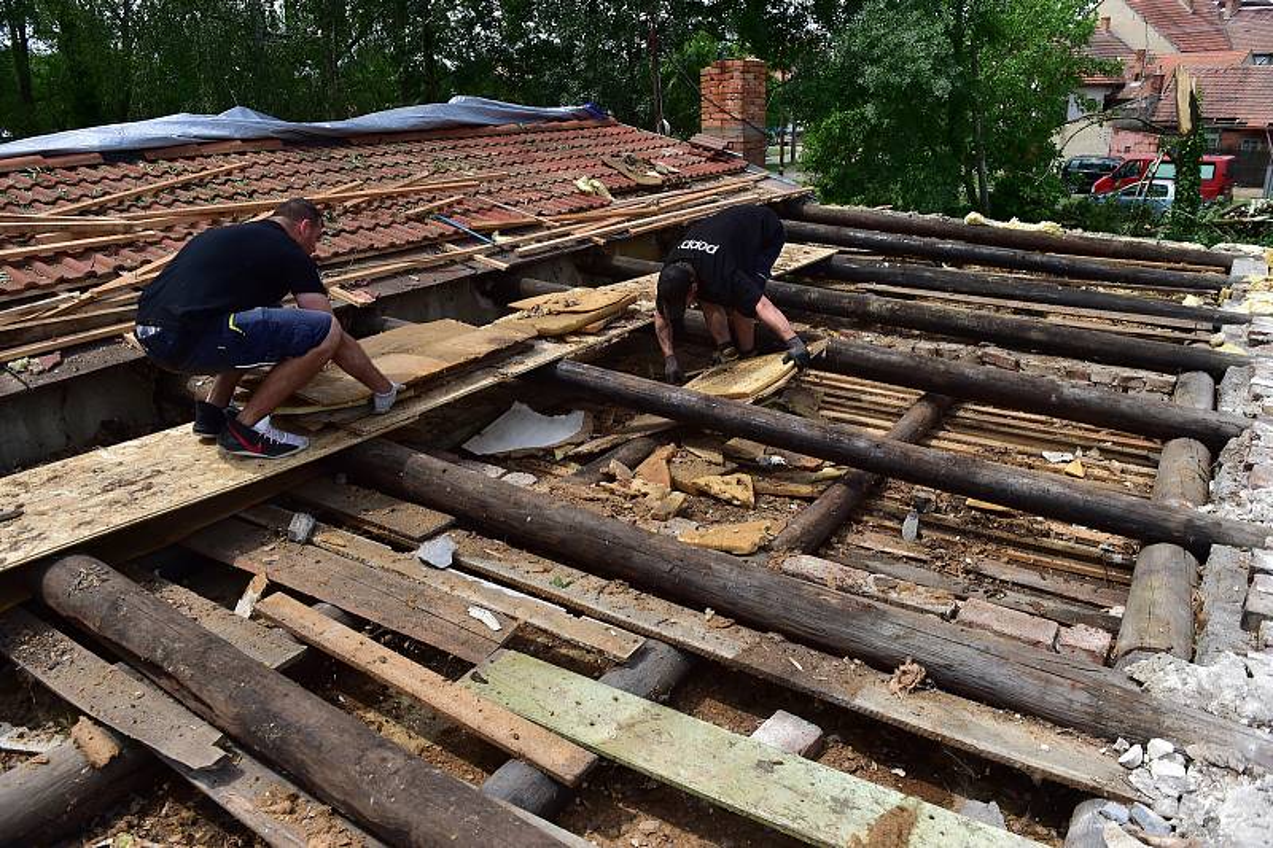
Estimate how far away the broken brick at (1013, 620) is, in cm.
319.7
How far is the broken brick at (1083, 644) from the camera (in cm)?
308.2
